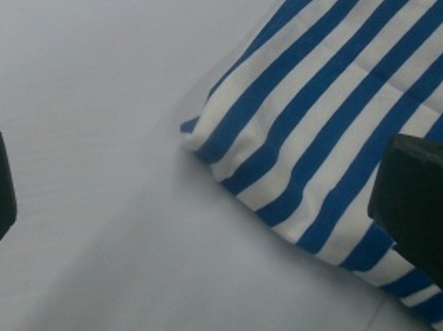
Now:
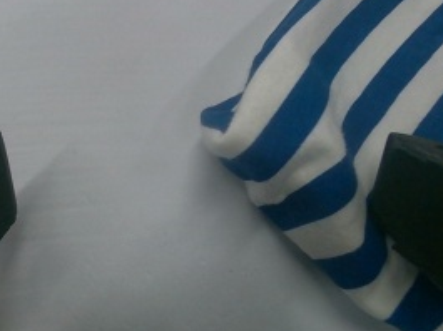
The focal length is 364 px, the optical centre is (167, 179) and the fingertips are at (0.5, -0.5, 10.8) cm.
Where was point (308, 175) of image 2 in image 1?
[243, 156]
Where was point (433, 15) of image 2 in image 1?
[329, 62]
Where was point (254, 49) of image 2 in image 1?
[211, 84]
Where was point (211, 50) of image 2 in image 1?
[185, 86]
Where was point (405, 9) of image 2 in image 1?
[310, 58]
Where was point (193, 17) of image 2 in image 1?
[173, 64]
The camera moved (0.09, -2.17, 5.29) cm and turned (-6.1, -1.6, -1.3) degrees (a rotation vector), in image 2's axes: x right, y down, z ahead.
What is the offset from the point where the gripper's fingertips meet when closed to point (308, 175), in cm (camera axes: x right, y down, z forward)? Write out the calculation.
In image 1: (243, 156)
Lens distortion: small
With the camera's turn undone = (243, 156) rotated by (6.1, 1.6, 1.3) degrees = (256, 118)
Disparity in y = 118 - 175 = -57 px
Pixels from centre = 118 - 179 = -61 px
Depth = (focal length * move down - pixels from centre * move ahead) / disparity = (364 * (-2.17) - (-61) * 5.29) / (-57) = (-789.88 - (-322.69)) / (-57) = -467.19 / (-57) = 8.2 cm
Right of the camera = (x - centre x) * depth / focal length = (308 - 167) * 8.2 / 364 = 3.2 cm
Down from the camera = (y - centre y) * depth / focal length = (175 - 179) * 8.2 / 364 = -0.1 cm
Offset = (right, down, depth) - fingertips = (3.2, -0.1, 8.2) - (0.5, -0.5, 10.8) = (2.7, 0.4, -2.6) cm
Between the fingers? maybe
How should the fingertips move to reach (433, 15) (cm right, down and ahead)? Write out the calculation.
In image 1: (329, 62)
Lens distortion: small
With the camera's turn undone = (329, 62) rotated by (6.1, 1.6, 1.3) degrees = (352, 20)
Disparity in x = 352 - 433 = -81 px
Pixels from centre = 352 - 167 = 185 px
Depth = (focal length * move right - pixels from centre * move ahead) / disparity = (364 * 0.09 - 185 * 5.29) / (-81) = (32.76 - 978.65) / (-81) = -945.89 / (-81) = 11.7 cm
Right of the camera: about 8.7 cm
Down from the camera: about -5.3 cm
Offset = (right, down, depth) - fingertips = (8.7, -5.3, 11.7) - (0.5, -0.5, 10.8) = (8.2, -4.8, 0.9) cm
Between the fingers? no
